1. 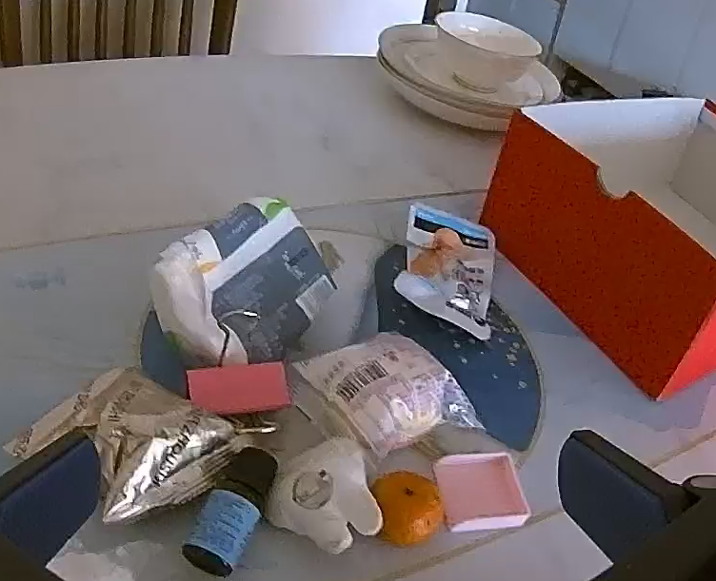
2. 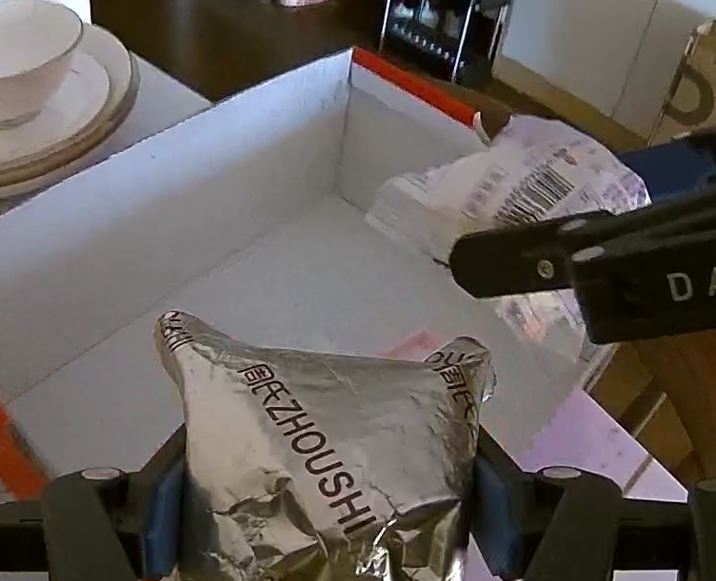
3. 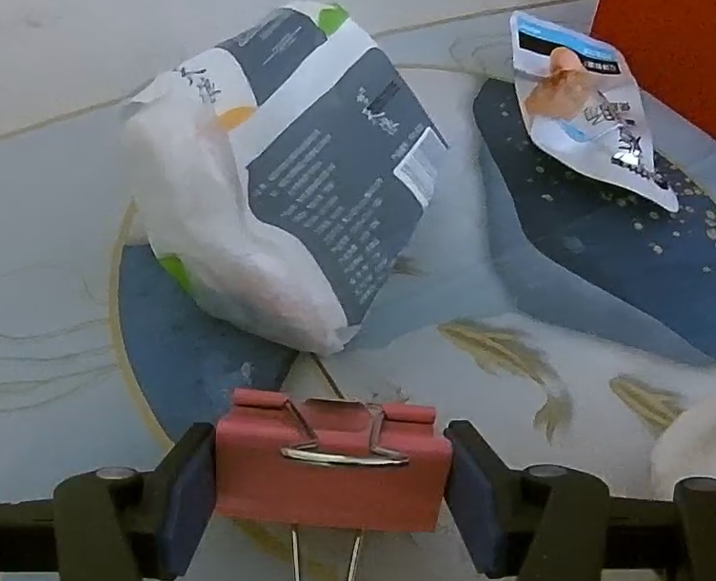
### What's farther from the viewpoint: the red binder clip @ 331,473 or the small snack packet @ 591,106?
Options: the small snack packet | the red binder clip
the small snack packet

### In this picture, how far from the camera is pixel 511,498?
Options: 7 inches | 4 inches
4 inches

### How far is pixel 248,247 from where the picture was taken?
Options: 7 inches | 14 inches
7 inches

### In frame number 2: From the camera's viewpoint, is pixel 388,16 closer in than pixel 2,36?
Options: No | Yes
No

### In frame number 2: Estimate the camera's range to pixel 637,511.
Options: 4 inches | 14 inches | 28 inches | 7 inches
4 inches

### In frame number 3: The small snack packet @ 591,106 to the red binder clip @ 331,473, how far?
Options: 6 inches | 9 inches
9 inches

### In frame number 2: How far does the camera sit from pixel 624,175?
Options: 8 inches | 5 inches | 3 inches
8 inches

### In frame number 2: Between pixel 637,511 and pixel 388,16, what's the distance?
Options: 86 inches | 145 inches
86 inches

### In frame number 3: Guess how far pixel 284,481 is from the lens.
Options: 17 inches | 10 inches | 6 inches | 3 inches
6 inches

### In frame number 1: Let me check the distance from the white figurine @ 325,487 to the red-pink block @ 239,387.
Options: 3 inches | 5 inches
3 inches

